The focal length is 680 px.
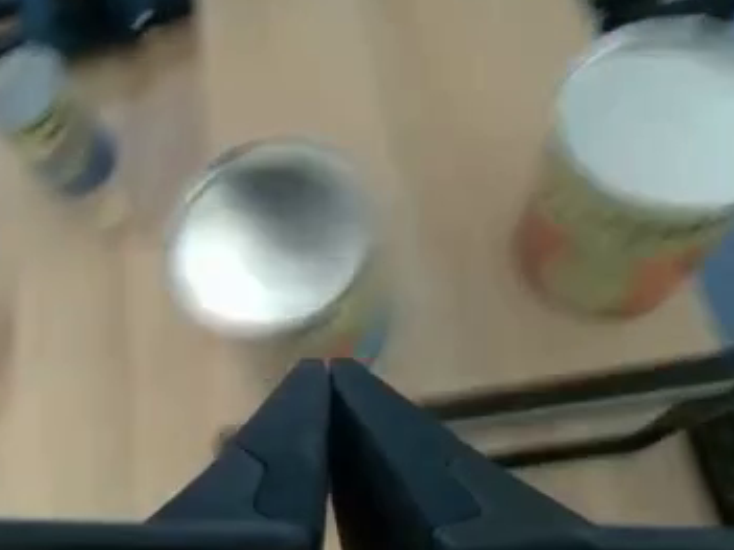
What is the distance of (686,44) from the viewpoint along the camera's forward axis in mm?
236

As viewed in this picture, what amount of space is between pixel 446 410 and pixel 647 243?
0.09 m

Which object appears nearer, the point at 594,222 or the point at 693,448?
the point at 594,222

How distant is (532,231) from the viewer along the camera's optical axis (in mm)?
278

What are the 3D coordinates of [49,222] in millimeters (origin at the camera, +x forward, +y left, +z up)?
(508, 254, 42)

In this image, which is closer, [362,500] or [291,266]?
[362,500]

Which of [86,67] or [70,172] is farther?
[86,67]

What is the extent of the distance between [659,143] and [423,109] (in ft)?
0.46

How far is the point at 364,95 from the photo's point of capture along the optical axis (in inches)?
13.74

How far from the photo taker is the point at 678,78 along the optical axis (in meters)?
0.23

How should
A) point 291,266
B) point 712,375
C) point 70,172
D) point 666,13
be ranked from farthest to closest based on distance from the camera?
point 666,13 → point 70,172 → point 712,375 → point 291,266

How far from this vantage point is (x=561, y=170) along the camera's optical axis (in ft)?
0.76

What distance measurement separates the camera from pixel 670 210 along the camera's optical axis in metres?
0.21

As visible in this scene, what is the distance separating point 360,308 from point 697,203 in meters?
0.10

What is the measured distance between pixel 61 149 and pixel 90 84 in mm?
124

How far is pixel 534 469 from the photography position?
16.51 inches

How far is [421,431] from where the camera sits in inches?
3.18

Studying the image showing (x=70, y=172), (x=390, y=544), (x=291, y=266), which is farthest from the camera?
(x=70, y=172)

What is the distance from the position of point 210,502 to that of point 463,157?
0.941ft

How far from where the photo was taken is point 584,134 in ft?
0.74

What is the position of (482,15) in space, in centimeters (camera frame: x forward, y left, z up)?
(36.1, -5.8, 13.4)

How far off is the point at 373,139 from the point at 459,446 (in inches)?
10.81

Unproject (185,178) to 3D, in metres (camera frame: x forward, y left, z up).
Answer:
(0.515, 0.143, 0.075)
